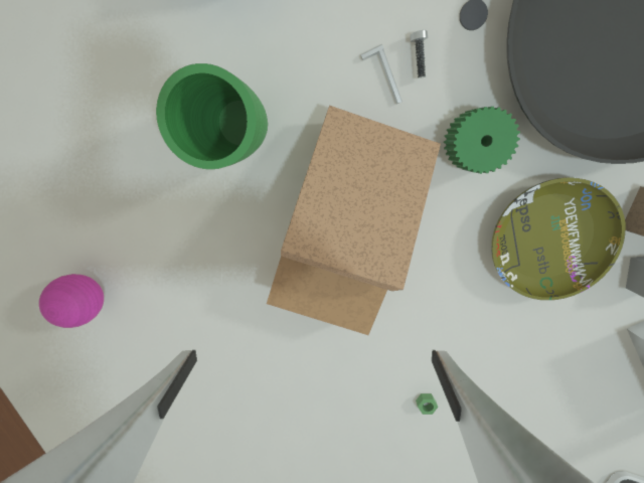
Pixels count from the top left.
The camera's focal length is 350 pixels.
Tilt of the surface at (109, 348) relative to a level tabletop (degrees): 0
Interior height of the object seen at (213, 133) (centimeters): 7.2
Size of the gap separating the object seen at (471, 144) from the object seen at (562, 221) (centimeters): 2.8
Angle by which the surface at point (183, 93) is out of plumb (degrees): 2
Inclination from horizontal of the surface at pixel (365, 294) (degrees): 0
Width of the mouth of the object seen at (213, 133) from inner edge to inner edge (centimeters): 4.5
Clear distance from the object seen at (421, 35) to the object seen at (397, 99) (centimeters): 1.4
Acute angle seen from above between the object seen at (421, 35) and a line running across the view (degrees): 81
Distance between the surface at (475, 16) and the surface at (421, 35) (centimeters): 4.0
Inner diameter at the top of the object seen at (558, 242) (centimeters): 9.0
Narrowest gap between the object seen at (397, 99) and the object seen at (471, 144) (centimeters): 3.9
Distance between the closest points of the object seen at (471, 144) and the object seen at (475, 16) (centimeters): 5.0
